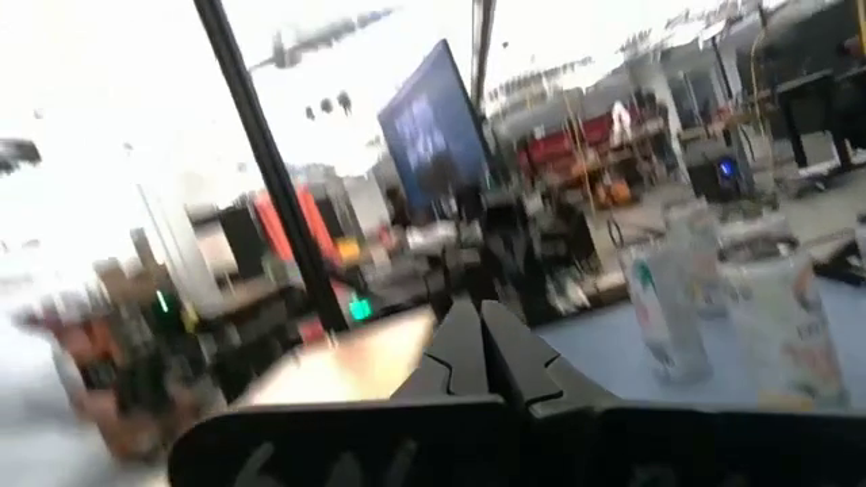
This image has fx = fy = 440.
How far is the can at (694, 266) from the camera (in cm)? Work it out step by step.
Physical span ≈ 15.5 cm
Edges: (689, 200), (699, 315)
Span in pixels = sqrt((699 - 689)^2 + (315 - 200)^2) = 115 px
Distance from the camera = focal length * physical span / span in pixels = 440 * 15.5 / 115 = 59.3 cm
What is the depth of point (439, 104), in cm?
123.2
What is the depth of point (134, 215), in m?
3.344
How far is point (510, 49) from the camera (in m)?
3.884
